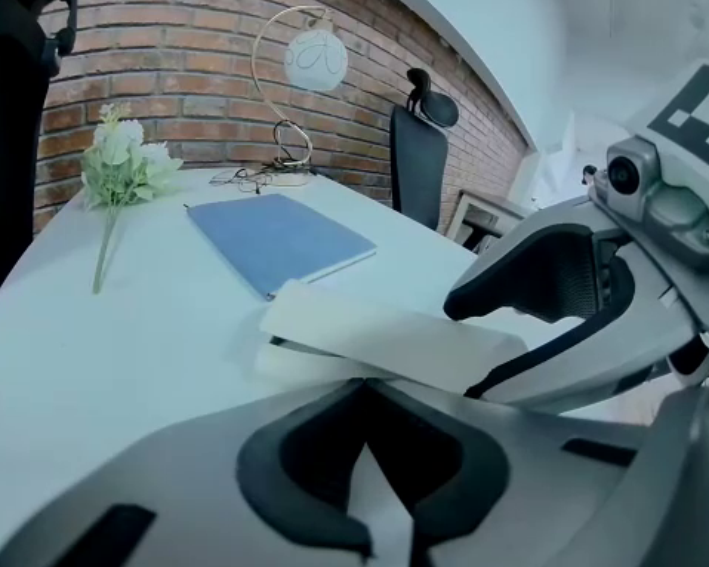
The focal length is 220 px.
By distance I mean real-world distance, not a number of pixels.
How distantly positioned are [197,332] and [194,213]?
19.7cm

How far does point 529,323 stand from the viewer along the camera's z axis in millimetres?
209

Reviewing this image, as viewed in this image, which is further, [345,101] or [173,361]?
[345,101]

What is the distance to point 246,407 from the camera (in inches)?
4.27

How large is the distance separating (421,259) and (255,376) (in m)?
0.230

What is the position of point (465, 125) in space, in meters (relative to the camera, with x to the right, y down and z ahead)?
(0.661, -0.953, 1.070)

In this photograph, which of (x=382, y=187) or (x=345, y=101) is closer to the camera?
(x=345, y=101)

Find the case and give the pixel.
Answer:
(391, 336)

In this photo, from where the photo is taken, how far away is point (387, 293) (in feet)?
0.673

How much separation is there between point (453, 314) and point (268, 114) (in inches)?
27.81

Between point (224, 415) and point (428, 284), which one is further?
point (428, 284)

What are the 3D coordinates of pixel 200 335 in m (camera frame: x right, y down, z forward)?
(-0.098, 0.034, 0.126)

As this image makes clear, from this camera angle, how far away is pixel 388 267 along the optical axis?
24.6 centimetres

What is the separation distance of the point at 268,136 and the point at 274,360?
67.9 centimetres

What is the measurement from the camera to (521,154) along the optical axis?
1905 mm

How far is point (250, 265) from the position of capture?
0.188m

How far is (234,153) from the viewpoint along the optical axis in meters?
0.534

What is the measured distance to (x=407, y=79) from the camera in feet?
2.274
